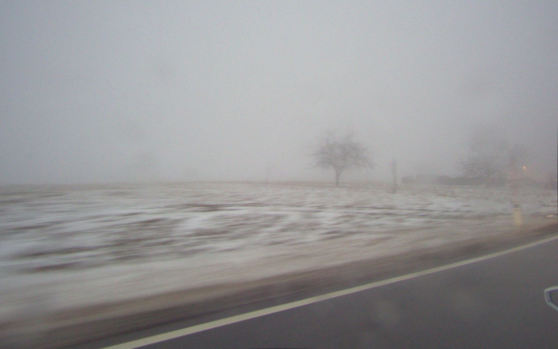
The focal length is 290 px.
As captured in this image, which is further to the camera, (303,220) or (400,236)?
(303,220)

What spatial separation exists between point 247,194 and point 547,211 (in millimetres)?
15329

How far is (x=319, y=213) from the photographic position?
36.5 ft

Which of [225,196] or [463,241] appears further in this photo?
[225,196]

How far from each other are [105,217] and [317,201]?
990 cm

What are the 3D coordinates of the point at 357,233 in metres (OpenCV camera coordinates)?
(2.04, 1.45, 7.68)

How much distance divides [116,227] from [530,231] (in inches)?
468

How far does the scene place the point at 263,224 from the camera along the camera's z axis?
8.49 metres

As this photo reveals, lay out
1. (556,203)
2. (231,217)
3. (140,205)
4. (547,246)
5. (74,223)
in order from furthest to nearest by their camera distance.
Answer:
(556,203) → (140,205) → (231,217) → (74,223) → (547,246)

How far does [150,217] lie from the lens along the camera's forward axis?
897 centimetres

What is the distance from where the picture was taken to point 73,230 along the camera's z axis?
7.19m

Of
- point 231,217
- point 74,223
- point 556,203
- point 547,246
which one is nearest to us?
point 547,246

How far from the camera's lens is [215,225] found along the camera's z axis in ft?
26.2

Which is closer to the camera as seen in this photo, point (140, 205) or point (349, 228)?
point (349, 228)

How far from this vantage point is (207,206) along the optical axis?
1196 centimetres

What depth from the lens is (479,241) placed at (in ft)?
22.4

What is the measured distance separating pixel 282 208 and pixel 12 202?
11.5m

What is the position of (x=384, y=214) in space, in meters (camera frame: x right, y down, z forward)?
(4.31, 1.53, 11.98)

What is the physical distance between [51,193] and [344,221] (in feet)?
56.6

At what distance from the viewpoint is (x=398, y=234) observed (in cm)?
745

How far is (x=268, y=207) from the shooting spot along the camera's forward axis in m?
12.5

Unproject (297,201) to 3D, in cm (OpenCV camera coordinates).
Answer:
(86, 130, 1530)

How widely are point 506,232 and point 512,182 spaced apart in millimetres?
2160
